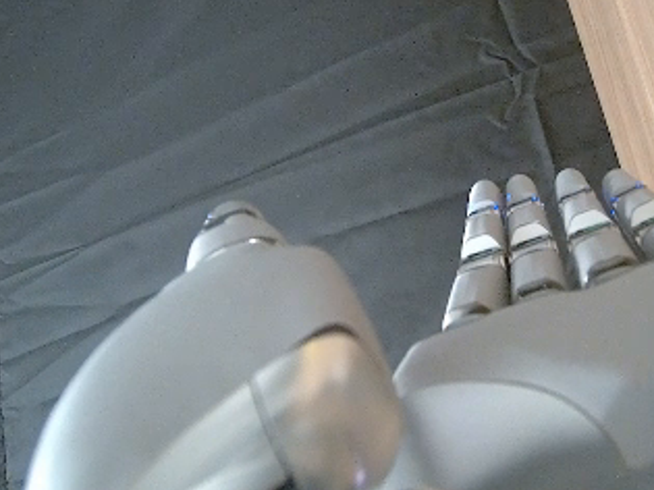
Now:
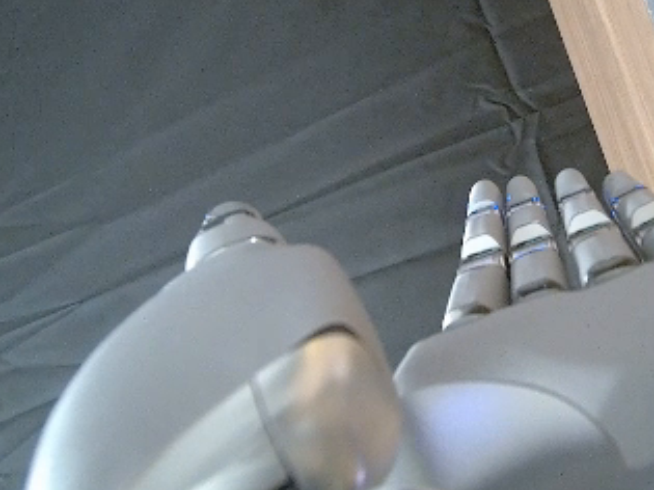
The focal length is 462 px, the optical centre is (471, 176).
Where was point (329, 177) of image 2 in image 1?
[327, 128]
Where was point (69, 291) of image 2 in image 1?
[73, 236]
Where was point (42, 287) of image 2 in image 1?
[47, 231]
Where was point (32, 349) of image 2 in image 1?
[38, 291]
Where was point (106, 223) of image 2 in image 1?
[108, 170]
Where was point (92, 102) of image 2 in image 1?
[92, 50]
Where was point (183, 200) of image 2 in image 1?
[184, 149]
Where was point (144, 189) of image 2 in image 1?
[145, 138]
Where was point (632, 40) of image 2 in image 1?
out of view
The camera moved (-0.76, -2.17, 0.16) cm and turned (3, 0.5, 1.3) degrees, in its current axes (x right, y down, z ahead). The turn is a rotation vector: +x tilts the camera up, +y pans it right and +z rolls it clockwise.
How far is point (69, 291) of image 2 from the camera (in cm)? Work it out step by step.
In image 1: (73, 236)
Lens distortion: small, but non-square pixels can throw off triangulation
Estimated depth ≈ 59.2 cm
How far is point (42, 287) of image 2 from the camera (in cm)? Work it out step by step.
In image 1: (47, 231)
Lens distortion: small, but non-square pixels can throw off triangulation
Estimated depth ≈ 60.0 cm
